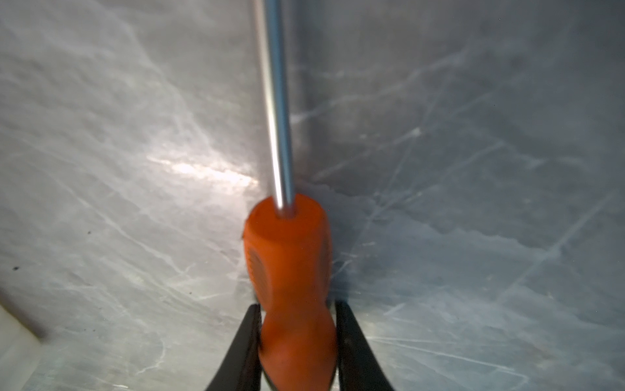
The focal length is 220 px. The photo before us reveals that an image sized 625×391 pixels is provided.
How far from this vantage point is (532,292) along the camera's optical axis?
8.4cm

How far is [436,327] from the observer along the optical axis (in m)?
0.10

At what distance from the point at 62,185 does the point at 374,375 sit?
10.8cm

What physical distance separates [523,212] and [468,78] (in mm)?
42

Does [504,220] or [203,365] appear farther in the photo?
[203,365]

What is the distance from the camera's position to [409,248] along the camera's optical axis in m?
0.07

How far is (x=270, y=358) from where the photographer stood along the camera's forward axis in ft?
0.25

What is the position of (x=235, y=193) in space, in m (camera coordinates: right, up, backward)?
(-0.022, 0.001, -0.063)

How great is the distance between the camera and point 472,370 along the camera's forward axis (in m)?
0.13

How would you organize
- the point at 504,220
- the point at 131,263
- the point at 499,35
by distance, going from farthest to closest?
the point at 131,263 → the point at 504,220 → the point at 499,35

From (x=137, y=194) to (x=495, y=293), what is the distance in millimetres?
128

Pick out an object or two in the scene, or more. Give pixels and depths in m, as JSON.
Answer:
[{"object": "screwdriver", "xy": [291, 257], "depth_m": 0.059}]

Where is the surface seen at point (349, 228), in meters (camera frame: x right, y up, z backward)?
(0.011, -0.010, -0.069)

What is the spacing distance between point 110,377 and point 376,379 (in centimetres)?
23.7

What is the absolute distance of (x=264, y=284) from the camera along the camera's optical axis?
0.223 feet

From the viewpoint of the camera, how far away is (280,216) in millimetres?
60

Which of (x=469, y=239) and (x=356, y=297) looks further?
(x=356, y=297)

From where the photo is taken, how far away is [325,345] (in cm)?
7.8
